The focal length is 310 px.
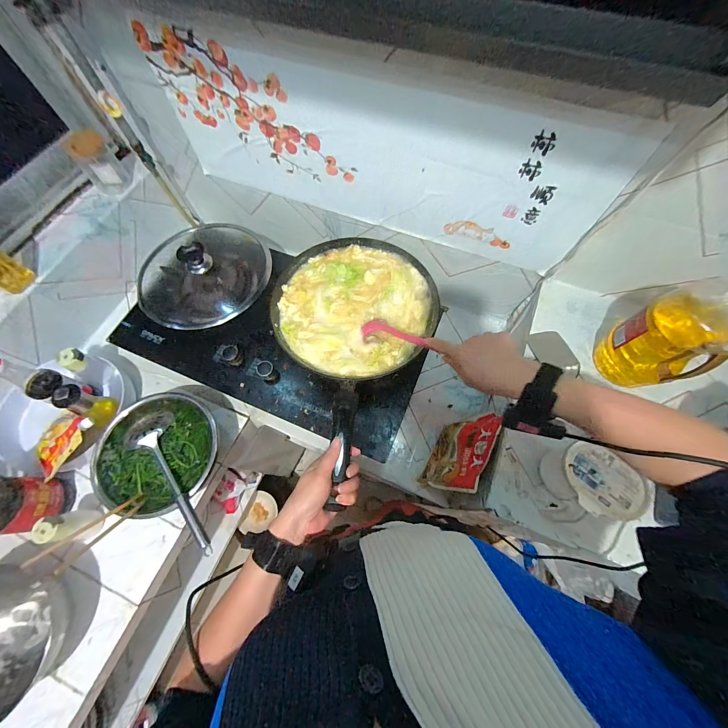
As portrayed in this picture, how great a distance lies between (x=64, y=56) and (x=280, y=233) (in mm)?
504

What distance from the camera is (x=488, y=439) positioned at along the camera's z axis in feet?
1.785

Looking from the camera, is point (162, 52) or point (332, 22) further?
point (162, 52)

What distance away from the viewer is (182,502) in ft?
1.882

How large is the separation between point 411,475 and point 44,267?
934 mm

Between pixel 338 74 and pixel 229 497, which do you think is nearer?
pixel 338 74

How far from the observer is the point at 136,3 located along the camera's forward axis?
1.595 ft

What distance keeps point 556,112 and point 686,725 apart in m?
0.581

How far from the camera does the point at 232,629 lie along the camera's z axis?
33.6 centimetres

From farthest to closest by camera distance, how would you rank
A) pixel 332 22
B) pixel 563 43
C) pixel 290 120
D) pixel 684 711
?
pixel 290 120, pixel 332 22, pixel 563 43, pixel 684 711

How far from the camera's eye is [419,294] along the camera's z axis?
0.601 metres

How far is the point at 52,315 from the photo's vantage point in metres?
0.719

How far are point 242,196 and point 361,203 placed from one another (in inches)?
13.69

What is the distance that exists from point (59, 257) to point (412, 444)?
899 mm

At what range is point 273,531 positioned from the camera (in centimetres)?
37.4

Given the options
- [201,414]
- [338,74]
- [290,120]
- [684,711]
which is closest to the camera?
[684,711]

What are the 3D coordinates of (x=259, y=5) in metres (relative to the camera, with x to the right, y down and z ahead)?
(-0.153, -0.523, 0.452)

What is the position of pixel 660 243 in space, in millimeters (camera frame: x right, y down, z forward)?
(480, -195, 500)

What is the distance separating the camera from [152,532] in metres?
0.639

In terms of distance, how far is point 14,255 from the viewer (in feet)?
2.258

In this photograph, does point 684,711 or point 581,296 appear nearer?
point 684,711

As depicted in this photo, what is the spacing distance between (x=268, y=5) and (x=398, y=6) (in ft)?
0.625

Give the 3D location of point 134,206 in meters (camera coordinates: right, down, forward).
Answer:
(-0.590, -0.405, 0.797)
